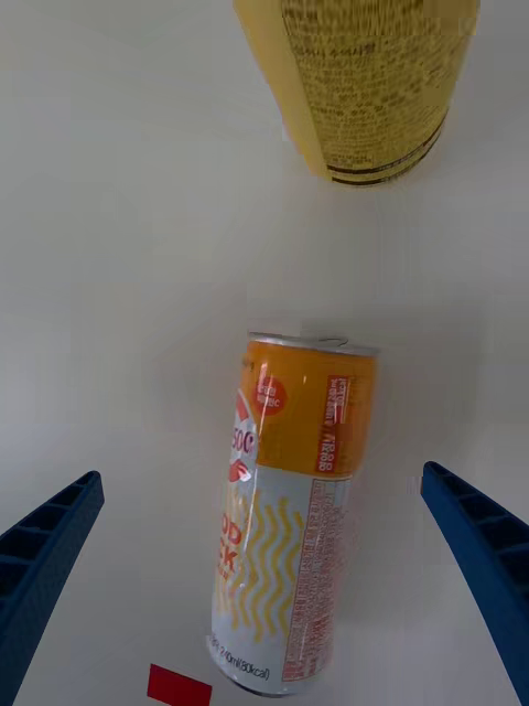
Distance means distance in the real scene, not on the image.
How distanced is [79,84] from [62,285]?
104 mm

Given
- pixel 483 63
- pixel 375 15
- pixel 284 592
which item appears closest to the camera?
pixel 375 15

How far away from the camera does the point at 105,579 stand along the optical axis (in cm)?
23.2

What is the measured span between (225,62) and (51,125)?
0.099 meters

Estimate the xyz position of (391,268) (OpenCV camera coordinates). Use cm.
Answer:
(5.6, -3.7, 18.7)

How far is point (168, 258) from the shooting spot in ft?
0.700

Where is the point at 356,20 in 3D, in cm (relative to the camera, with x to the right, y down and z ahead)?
(1.8, -6.6, 8.4)

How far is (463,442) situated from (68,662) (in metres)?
0.245

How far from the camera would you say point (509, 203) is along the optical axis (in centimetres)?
17.4

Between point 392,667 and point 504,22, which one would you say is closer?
point 504,22

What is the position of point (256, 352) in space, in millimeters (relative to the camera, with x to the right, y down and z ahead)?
(-2, -1, 157)

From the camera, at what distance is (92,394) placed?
228mm

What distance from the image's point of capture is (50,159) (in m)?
0.228

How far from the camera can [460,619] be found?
7.34 inches

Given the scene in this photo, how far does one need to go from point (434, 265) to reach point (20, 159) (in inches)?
8.72

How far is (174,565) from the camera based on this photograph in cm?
22.1

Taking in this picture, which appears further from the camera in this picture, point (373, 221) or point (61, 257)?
point (61, 257)

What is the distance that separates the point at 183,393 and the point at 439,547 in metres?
0.136

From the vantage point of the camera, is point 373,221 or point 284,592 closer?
point 284,592

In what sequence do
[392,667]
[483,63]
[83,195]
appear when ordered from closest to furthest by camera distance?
[483,63] < [392,667] < [83,195]

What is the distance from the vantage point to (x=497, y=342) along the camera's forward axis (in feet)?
0.583

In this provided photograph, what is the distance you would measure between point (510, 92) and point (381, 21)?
0.400ft

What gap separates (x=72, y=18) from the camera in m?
0.221
